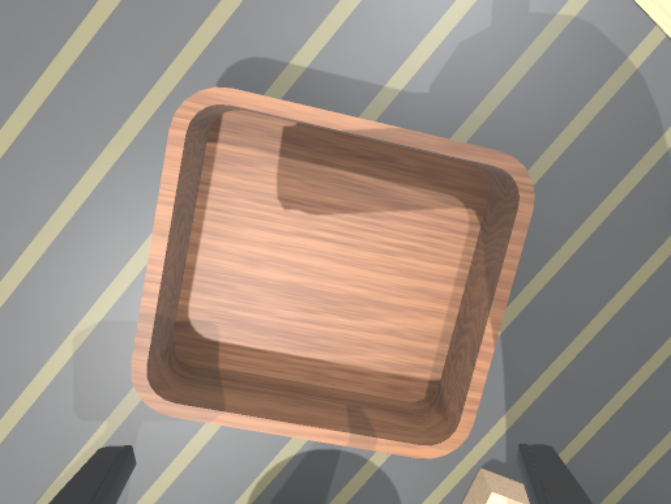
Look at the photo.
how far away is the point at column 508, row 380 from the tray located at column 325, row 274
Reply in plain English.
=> In the real scene, the tray located at column 325, row 274 and the point at column 508, row 380 are separated by 12.2 cm, point to point.
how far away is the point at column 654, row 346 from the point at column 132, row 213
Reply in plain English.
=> In the real scene, the point at column 132, row 213 and the point at column 654, row 346 are separated by 29.7 cm, point to point.
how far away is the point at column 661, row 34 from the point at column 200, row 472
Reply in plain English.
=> In the real scene, the point at column 200, row 472 and the point at column 661, row 34 are separated by 34.3 cm, point to point.
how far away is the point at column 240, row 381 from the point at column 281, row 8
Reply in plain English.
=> In the real scene, the point at column 281, row 8 and the point at column 240, row 381 are separated by 18.9 cm, point to point.
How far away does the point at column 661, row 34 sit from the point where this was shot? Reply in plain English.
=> Measured from the camera, the point at column 661, row 34 is 27.1 cm away.
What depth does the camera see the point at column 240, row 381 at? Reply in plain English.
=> The point at column 240, row 381 appears at a camera distance of 28.7 cm.
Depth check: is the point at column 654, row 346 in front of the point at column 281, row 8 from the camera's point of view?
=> No
